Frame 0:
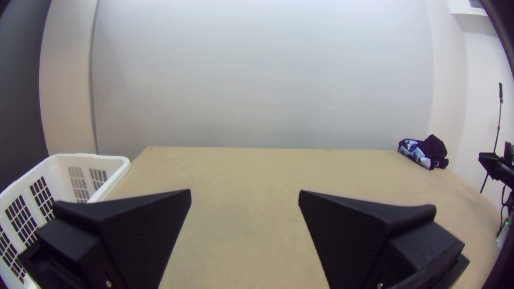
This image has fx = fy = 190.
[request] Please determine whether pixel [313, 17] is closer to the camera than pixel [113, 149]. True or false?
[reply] true
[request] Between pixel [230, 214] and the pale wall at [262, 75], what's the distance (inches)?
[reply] 20.3
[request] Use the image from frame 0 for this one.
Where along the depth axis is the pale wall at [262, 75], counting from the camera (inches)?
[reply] 24.3
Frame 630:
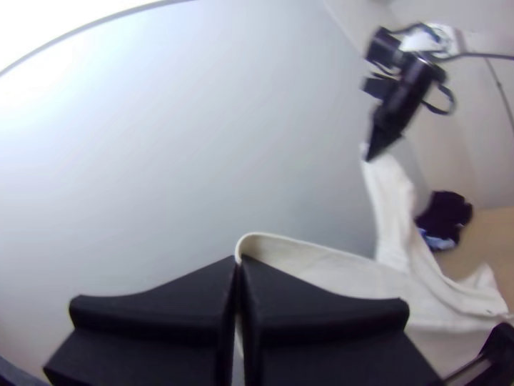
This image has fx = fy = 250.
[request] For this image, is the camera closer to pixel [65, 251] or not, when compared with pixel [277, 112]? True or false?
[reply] true
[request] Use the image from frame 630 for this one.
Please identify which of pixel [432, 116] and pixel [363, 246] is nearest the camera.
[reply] pixel [363, 246]
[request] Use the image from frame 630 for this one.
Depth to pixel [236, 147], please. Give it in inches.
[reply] 27.1
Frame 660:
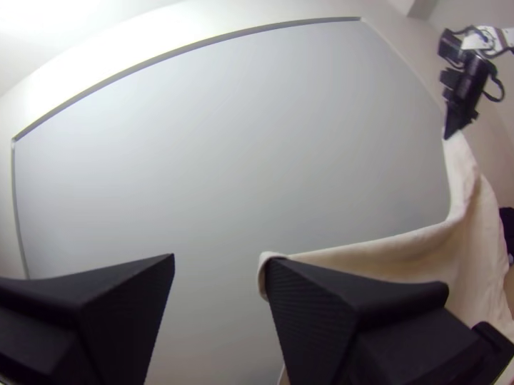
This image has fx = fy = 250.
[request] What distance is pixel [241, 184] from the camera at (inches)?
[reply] 27.7
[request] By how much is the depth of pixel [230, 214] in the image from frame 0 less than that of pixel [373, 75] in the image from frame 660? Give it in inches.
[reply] 25.4
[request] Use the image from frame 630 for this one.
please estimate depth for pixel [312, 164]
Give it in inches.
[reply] 30.3
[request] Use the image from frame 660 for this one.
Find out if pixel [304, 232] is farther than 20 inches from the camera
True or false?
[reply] true
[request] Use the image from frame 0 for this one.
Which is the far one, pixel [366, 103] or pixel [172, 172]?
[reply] pixel [366, 103]
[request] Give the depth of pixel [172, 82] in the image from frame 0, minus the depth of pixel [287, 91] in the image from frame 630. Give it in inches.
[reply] -7.1
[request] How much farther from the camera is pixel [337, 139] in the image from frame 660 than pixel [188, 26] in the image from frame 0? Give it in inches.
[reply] 9.6
